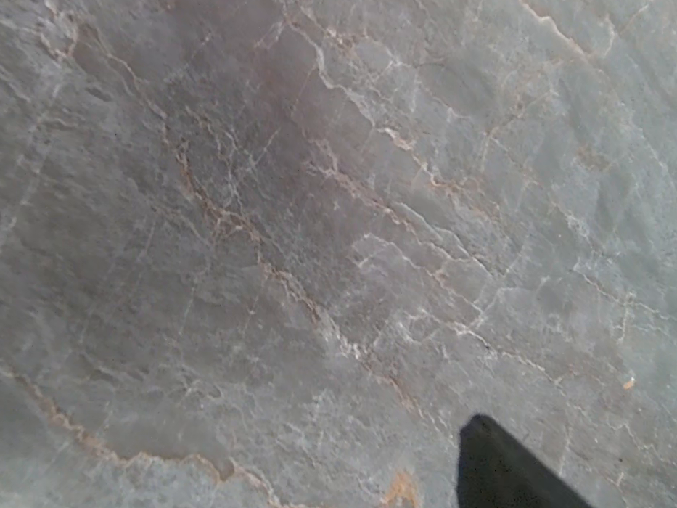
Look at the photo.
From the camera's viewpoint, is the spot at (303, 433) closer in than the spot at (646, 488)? yep
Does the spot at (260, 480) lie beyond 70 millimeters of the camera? yep
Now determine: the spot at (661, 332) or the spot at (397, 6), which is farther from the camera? the spot at (661, 332)
